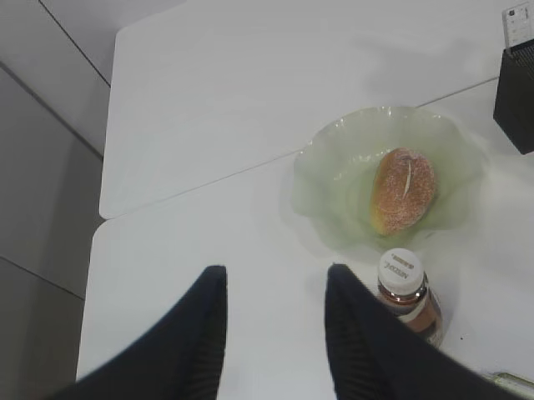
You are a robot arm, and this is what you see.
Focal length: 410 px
In terms of actual size, which is smaller: the bread or the white cap at [401, 272]? white cap
If the bread stays put, does the white cap at [401, 272] need a nudge closer to the camera or farther from the camera to meet it? farther
As seen in the frame, should the bread be carried up or down to reach the white cap at [401, 272]? down
